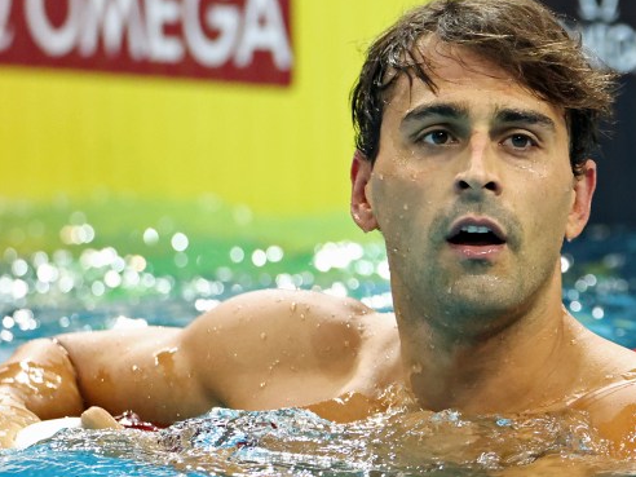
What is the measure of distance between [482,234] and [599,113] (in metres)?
0.51

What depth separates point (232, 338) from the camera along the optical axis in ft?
19.3

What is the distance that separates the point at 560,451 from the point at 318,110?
30.7ft

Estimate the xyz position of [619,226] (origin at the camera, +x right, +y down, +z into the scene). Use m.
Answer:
(1.48, -0.06, 14.27)

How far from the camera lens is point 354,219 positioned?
543 centimetres

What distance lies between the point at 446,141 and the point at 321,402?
798 millimetres

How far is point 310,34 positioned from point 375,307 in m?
4.06

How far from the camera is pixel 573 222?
510 centimetres

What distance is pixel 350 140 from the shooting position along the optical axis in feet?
46.5

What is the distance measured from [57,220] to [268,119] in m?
1.33

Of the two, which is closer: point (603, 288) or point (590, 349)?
point (590, 349)

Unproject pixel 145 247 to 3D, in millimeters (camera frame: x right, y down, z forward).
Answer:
(-731, 38, 12373)

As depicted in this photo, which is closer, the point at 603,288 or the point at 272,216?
the point at 603,288

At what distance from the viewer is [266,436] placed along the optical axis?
17.0ft

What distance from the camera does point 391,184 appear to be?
497 centimetres

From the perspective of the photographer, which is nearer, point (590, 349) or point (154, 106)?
point (590, 349)

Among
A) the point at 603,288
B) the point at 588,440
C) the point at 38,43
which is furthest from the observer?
the point at 38,43

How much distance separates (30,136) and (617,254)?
9.13 feet

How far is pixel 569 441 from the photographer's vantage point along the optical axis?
188 inches

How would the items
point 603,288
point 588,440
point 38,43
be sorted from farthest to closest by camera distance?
point 38,43 > point 603,288 > point 588,440

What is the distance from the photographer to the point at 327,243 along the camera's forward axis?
1314cm

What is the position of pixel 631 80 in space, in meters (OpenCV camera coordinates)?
(1.54, -0.78, 14.37)

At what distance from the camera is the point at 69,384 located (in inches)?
240
